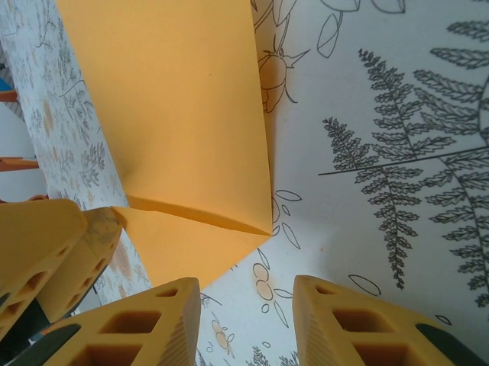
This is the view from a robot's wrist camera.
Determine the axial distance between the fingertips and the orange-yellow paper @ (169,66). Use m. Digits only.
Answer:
0.056
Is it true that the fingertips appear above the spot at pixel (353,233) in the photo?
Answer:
no
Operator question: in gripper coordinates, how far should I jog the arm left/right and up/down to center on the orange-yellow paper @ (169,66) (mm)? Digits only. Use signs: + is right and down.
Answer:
[-30, -61]
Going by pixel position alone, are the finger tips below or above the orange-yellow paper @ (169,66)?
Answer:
below
